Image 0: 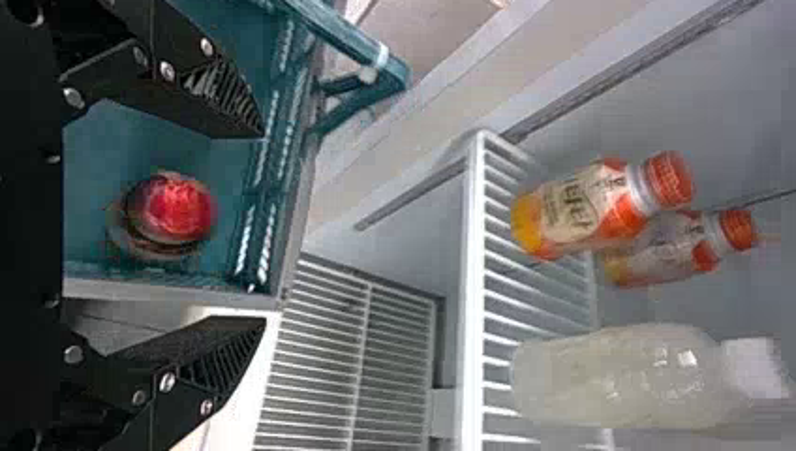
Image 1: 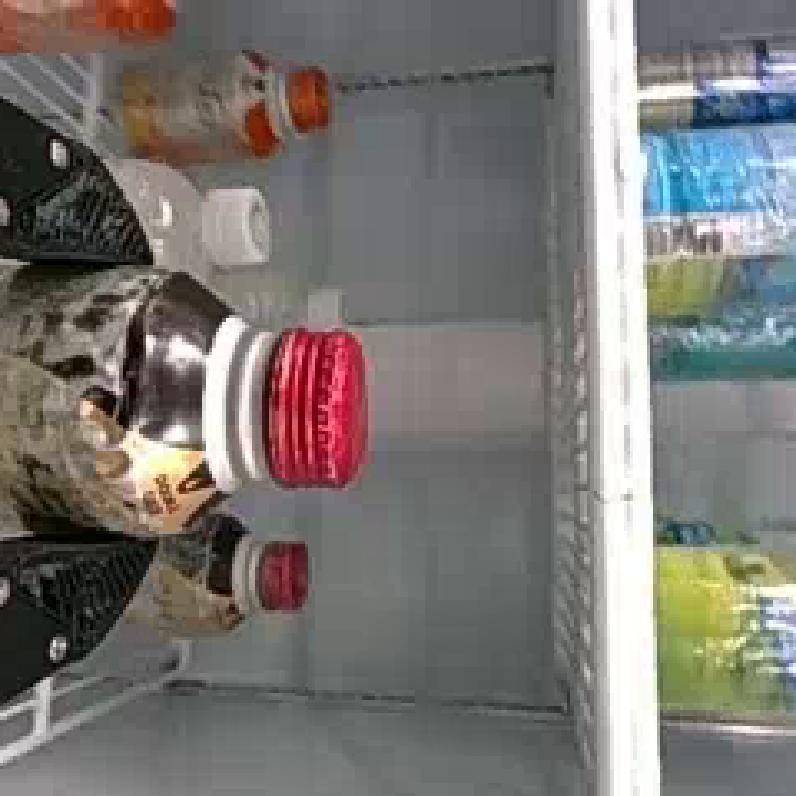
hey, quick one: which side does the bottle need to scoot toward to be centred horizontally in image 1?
right
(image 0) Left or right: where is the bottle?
right
